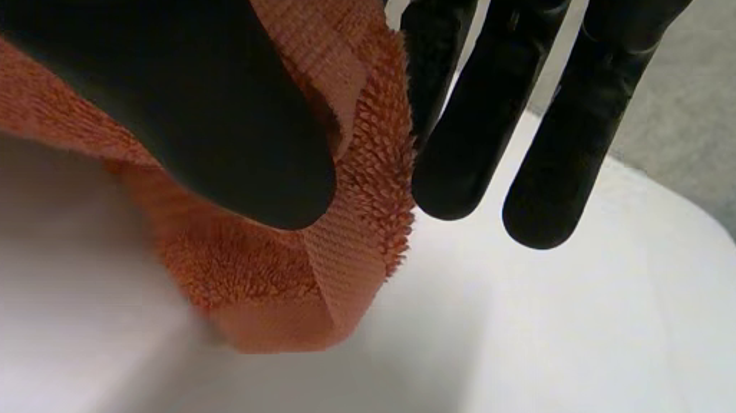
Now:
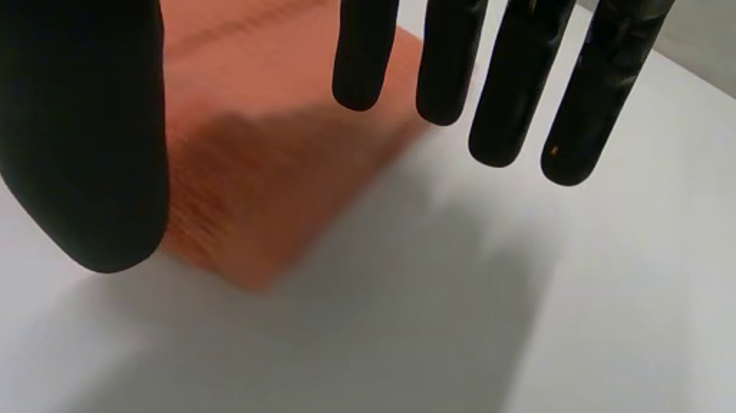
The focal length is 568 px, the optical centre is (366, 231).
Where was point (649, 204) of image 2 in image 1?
[638, 337]
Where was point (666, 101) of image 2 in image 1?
[617, 206]
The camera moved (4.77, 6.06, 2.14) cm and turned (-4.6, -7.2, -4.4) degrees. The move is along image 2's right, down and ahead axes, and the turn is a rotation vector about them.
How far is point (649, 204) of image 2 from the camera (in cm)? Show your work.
Match in image 1: (638, 337)
Lens distortion: small
With the camera's turn undone = (638, 337) rotated by (4.6, 7.2, 4.4) degrees = (719, 321)
Shift in y = 321 - 204 = 117 px
Pixels from centre = 321 - 231 = 90 px
Depth = (focal length * move down - pixels from centre * move ahead) / shift = (568 * 6.06 - 90 * 2.14) / 117 = (3442.08 - 192.6) / 117 = 3249.48 / 117 = 27.8 cm
